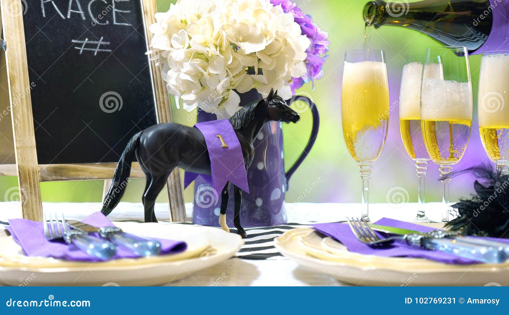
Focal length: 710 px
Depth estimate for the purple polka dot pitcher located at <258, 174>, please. 104.1 cm
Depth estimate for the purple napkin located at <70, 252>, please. 70.5 cm
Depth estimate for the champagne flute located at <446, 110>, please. 95.6 cm
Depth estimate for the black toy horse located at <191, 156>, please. 95.3 cm
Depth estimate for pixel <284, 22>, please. 98.5 cm
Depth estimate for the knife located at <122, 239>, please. 74.0 cm
